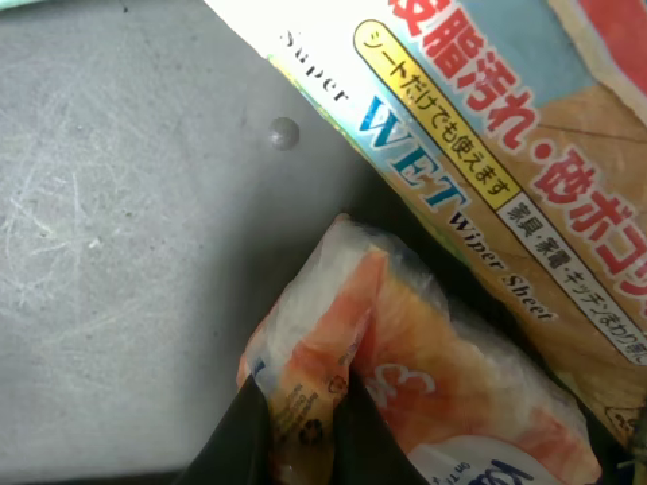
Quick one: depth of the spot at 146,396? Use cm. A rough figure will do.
Approx. 10 centimetres.

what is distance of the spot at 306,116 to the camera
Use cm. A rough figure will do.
Approx. 9 centimetres.

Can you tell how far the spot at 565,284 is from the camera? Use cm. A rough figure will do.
Approx. 8 centimetres.

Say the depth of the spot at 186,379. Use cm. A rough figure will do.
Approx. 10 centimetres.

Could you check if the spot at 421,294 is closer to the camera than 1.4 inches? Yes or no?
No.

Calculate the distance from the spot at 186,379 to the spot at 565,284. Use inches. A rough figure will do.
Approx. 3 inches.

